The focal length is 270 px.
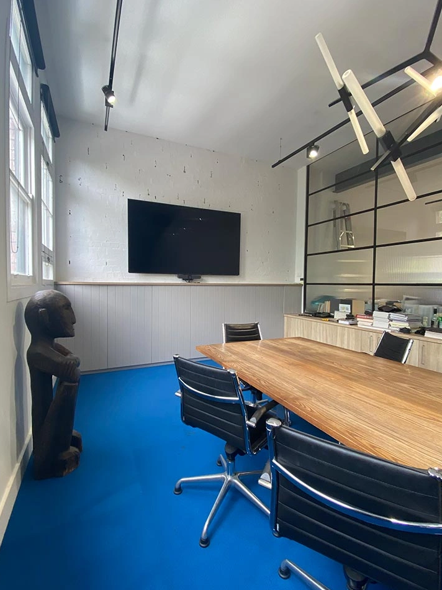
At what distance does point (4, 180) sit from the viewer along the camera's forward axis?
1.50 m

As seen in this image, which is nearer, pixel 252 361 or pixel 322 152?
pixel 252 361

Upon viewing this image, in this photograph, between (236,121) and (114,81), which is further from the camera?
(236,121)

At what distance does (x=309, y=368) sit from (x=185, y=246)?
3.12 m

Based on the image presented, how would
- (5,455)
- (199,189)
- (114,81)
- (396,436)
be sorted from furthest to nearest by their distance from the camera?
1. (199,189)
2. (114,81)
3. (5,455)
4. (396,436)

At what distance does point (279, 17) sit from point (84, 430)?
3.83 meters

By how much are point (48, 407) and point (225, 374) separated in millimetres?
1325

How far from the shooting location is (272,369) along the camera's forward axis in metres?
1.81

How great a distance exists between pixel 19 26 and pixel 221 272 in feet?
11.5

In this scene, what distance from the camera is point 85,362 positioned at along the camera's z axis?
12.2ft

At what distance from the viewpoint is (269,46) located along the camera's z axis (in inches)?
99.7

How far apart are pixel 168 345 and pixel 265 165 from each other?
3684mm

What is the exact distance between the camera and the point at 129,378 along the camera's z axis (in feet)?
11.9

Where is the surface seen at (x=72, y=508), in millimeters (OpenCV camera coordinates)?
(-840, 1208, 1508)

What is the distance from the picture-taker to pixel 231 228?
4766 mm

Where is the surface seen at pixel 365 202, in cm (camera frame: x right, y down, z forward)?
(212, -136, 407)

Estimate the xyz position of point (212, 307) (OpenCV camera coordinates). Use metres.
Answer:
(-0.15, 0.22, 4.63)

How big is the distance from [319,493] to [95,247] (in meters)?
3.97

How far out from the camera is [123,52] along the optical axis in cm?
261

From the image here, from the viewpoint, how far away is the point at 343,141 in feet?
14.2

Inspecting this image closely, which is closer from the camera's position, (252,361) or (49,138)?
(252,361)

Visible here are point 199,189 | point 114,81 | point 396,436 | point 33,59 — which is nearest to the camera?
point 396,436

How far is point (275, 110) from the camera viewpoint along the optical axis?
11.5 feet
